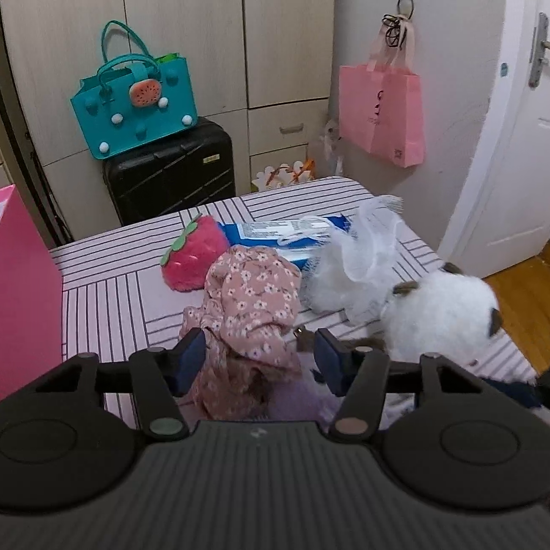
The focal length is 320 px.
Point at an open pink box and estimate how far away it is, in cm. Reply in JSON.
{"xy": [16, 288], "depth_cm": 16.5}
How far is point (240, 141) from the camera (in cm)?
106.6
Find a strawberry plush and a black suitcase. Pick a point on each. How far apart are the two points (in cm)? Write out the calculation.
Strawberry plush: pixel (193, 258), depth ≈ 24.2 cm
Black suitcase: pixel (168, 169), depth ≈ 76.8 cm
Offset across the image ≈ 29.4 cm
Depth offset = 76.8 - 24.2 = 52.6 cm
Distance = √(offset across the image² + depth offset²) = √(29.4² + 52.6²) = 60.3 cm
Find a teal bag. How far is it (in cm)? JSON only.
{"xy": [135, 110], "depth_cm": 67.6}
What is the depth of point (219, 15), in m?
0.72
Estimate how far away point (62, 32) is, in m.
0.56
